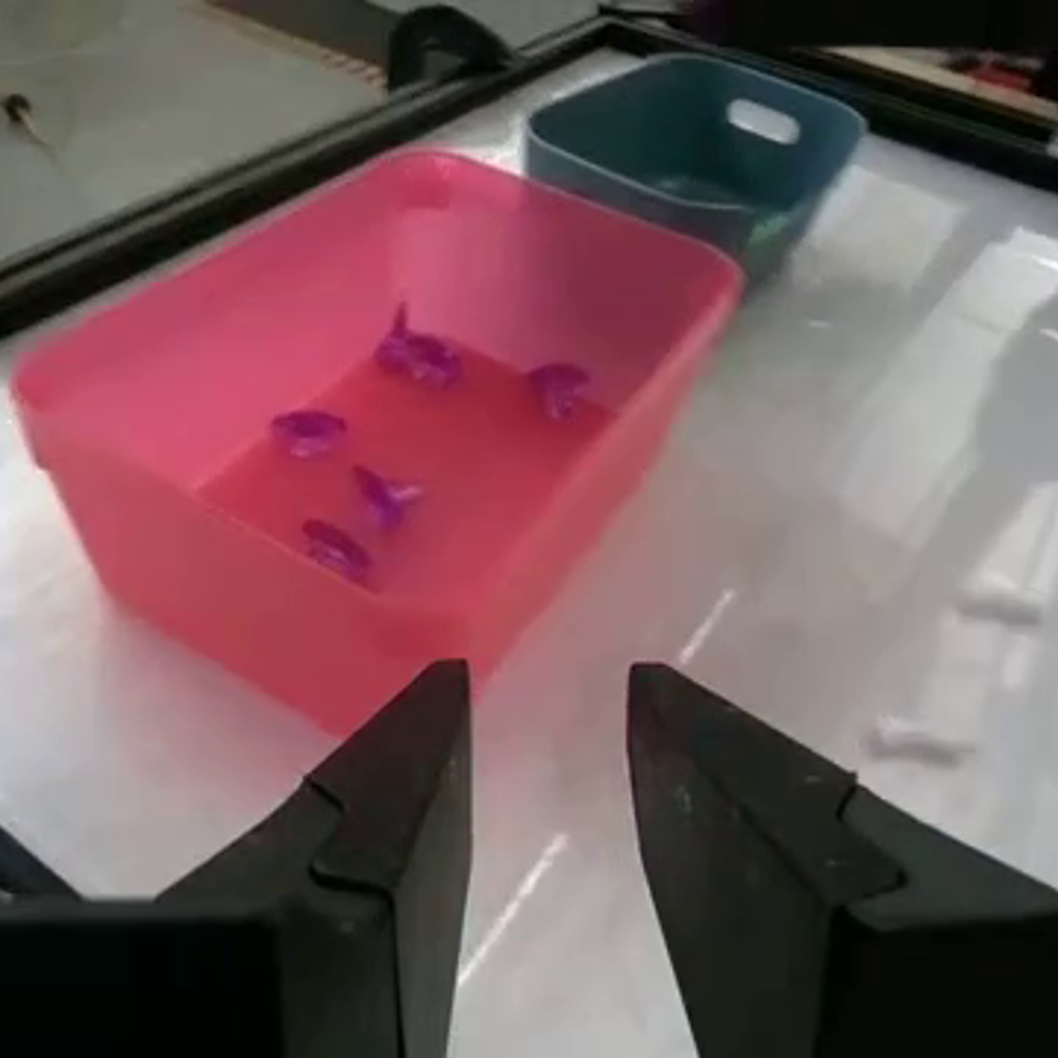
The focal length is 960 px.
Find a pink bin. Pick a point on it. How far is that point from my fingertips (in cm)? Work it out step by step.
Where the fingertips would meet: at (555, 704), depth ≈ 11.0 cm
Pink bin: at (527, 274), depth ≈ 33.2 cm
Ahead = object depth - fingertip depth = 33.2 - 11.0 = 22.2 cm
Right of the fingertips ≈ 1.1 cm
Down from the fingertips ≈ -11.1 cm
Distance = √(ahead² + right² + down²) = √(22.2² + 1.1² + (-11.1)²) = 24.8 cm
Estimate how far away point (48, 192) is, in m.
2.116
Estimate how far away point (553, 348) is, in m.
0.340
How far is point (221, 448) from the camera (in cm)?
29.2
